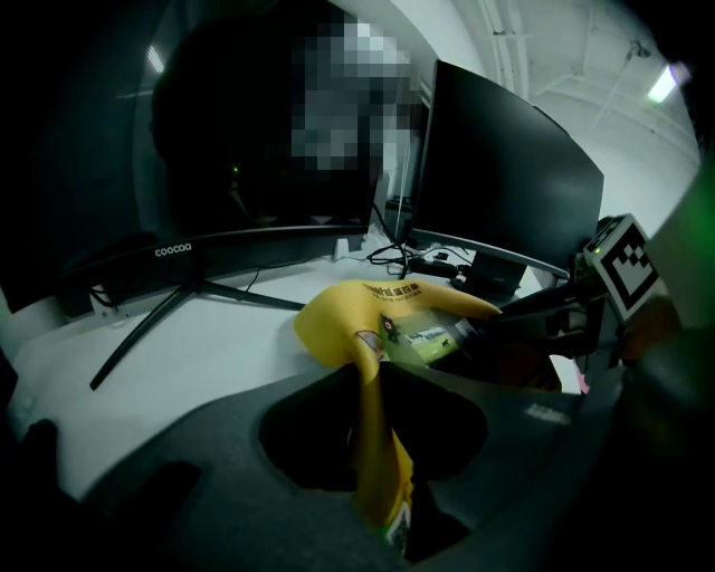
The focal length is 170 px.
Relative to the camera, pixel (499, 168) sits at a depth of 20 cm.
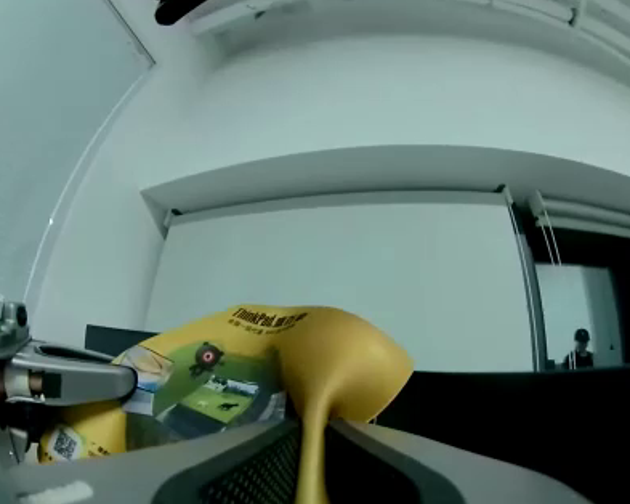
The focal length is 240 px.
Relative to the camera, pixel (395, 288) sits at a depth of 62 cm.
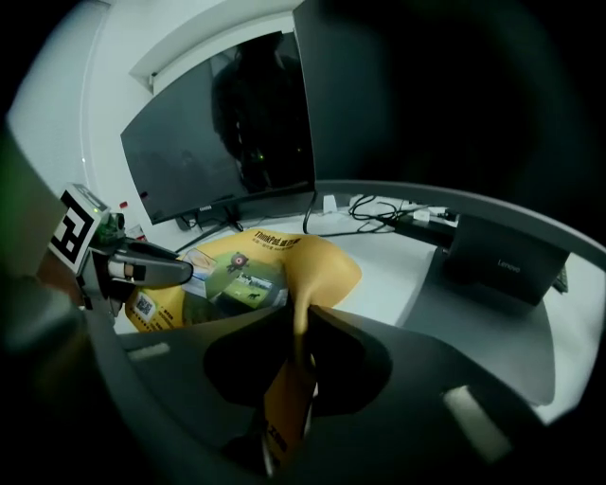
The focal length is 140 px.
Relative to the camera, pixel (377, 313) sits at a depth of 14 cm.
